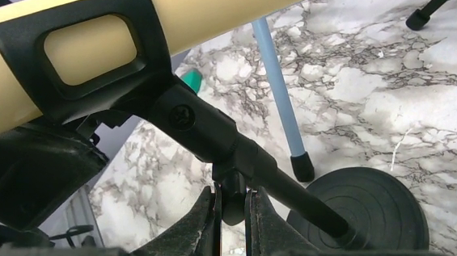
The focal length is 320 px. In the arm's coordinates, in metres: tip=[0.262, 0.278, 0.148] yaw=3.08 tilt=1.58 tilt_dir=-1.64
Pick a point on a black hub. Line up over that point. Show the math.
Black hub: pixel (379, 207)
Spot straight below the gripper: (239, 194)
Offset right in the image ≈ 0.032 m
Offset up in the image ≈ 0.038 m, after correcting for the viewing angle (in raw pixels, the point is below the landing spot)
Image right, in the arm's axes = (cos(yaw), sin(yaw)) = (cos(3.08), sin(3.08)) = (-0.998, 0.062)
Image up, in the arm's axes = (-sin(yaw), cos(yaw)) = (-0.062, -0.998)
Move = offset right × image right + offset up × image up = 0.032 × (-0.998, 0.062) + 0.038 × (-0.062, -0.998) = (-0.034, -0.036) m
New position = tip + move = (0.262, 0.278) + (-0.034, -0.036) = (0.228, 0.242) m
Distance to move = √((-0.034)² + (-0.036)²) = 0.050 m
Lined up already (within 0.02 m)? 0.050 ≥ 0.02, so no
